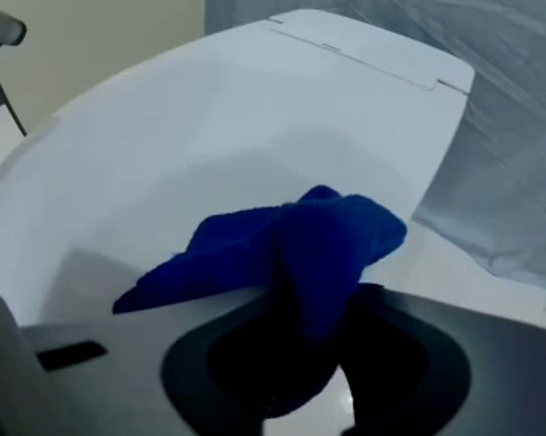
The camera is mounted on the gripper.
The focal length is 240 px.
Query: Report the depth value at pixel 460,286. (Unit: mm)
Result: 612 mm
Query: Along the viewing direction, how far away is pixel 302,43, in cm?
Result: 30.3 cm
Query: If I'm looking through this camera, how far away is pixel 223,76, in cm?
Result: 26.5 cm
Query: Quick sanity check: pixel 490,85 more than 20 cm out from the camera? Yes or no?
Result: yes
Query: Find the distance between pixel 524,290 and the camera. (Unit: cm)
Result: 55.4 cm
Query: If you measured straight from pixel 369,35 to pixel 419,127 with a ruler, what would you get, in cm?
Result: 25.9 cm
